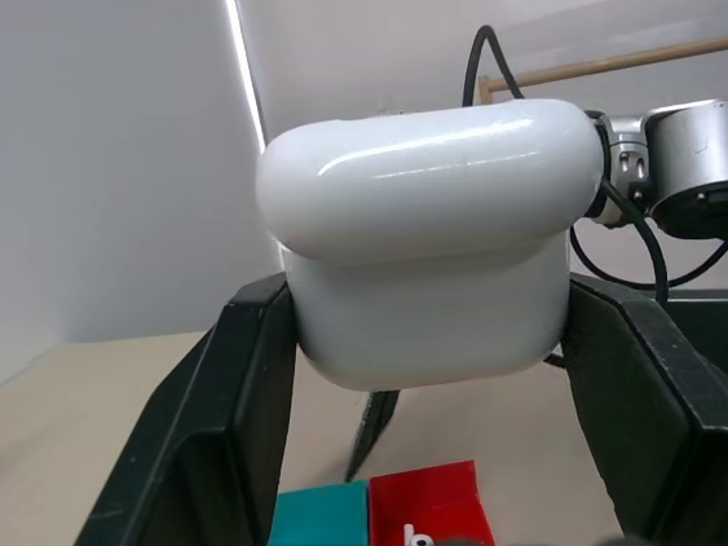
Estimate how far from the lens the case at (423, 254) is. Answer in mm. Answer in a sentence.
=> The case at (423, 254) lies at roughly 79 mm from the camera.
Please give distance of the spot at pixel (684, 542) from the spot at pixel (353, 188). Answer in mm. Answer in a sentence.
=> A string stretched from the spot at pixel (684, 542) to the spot at pixel (353, 188) would measure 63 mm.
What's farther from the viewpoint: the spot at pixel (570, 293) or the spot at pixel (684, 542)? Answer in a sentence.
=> Comparing the spot at pixel (684, 542) and the spot at pixel (570, 293), the more distant object is the spot at pixel (570, 293).
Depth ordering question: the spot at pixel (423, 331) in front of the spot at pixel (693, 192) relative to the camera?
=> yes
